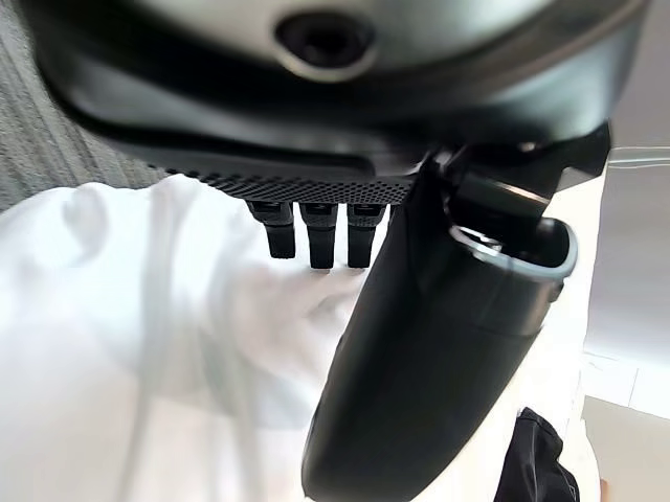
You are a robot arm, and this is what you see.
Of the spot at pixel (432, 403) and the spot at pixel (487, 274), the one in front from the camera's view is the spot at pixel (487, 274).
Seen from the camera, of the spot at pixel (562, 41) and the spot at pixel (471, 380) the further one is the spot at pixel (471, 380).
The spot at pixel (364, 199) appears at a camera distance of 12 centimetres.
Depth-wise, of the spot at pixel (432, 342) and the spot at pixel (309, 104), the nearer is the spot at pixel (309, 104).
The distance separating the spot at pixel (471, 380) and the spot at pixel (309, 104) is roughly 7 centimetres.
